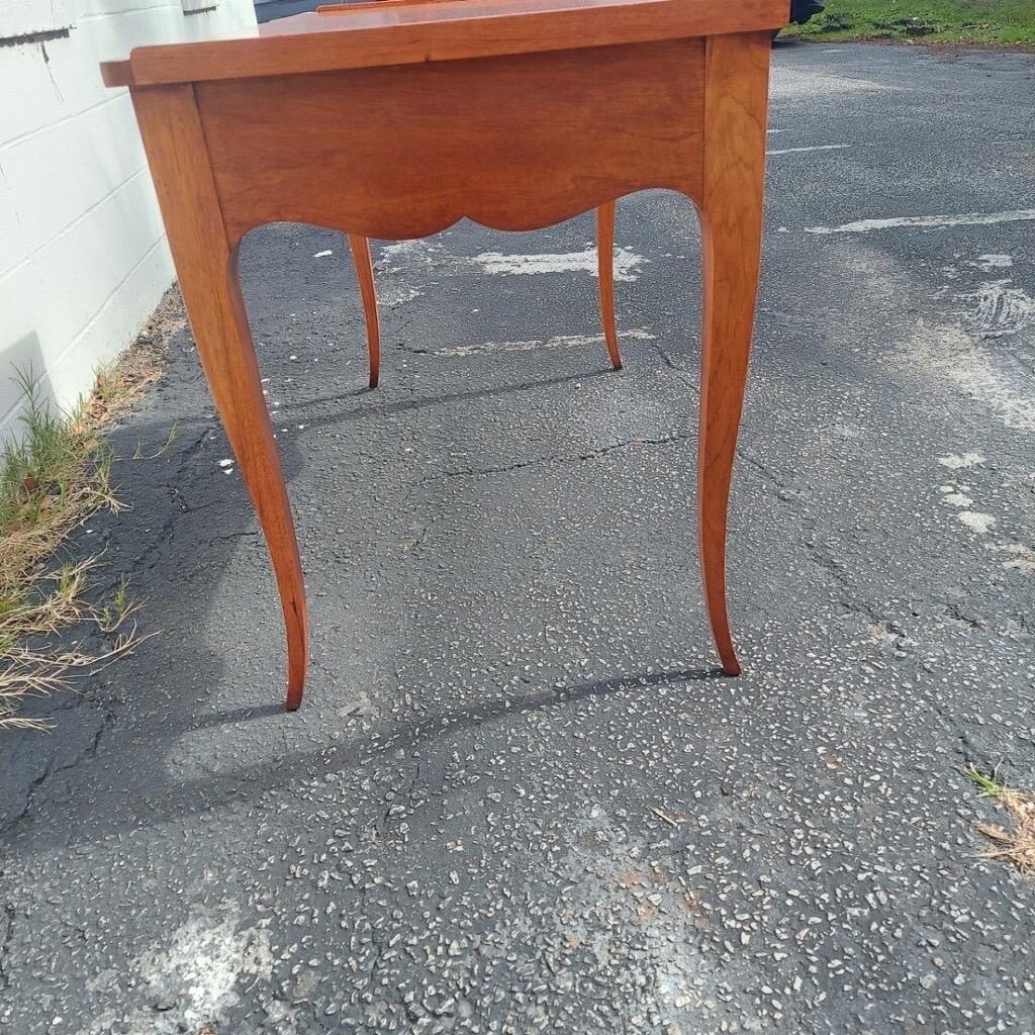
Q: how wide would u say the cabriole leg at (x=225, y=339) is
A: Roughly 0.05 meters
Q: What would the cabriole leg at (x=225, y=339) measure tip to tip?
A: Roughly 0.69 meters
